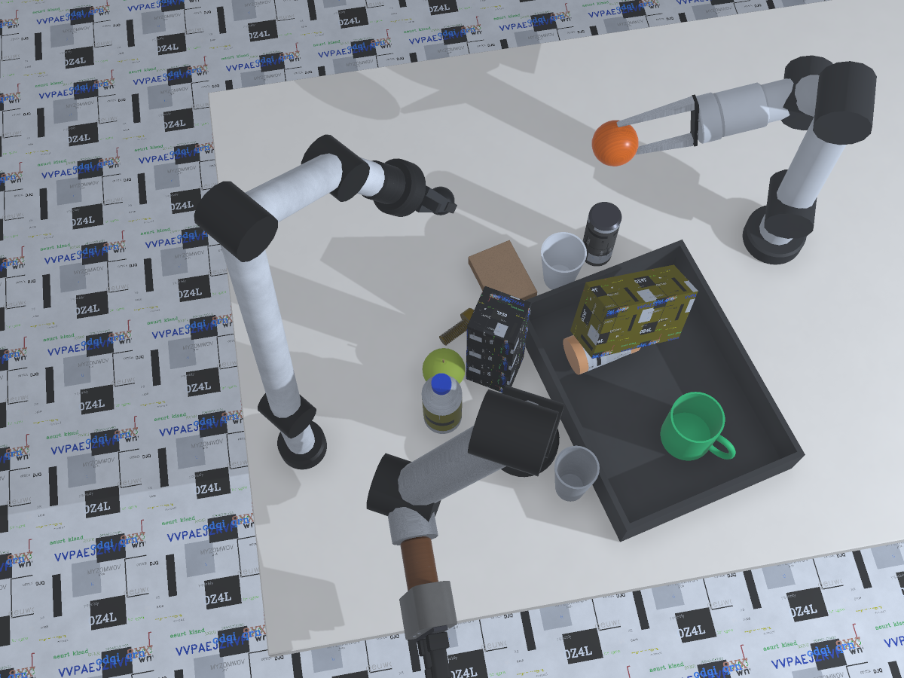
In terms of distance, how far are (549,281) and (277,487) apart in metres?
0.555

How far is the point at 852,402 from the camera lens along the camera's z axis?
174.9 centimetres

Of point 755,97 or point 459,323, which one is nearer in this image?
point 755,97

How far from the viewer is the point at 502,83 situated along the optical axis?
78.61 inches

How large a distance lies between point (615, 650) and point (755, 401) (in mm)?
865

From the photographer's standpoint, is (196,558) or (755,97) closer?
(755,97)

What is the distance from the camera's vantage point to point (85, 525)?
8.090 feet

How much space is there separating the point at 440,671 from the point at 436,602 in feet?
0.307

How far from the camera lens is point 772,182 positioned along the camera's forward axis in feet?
5.770

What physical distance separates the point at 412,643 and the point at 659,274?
110.4 centimetres

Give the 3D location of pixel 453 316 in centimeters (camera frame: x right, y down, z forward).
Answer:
(0.2, -3.8, 181.3)

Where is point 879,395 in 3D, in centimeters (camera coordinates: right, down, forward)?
(69.2, 9.2, 175.3)

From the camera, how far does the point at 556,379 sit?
1.688 meters

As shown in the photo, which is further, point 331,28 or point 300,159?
point 331,28

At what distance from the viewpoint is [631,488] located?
1.693 meters

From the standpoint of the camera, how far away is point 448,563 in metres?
1.652

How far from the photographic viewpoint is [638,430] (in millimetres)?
1730
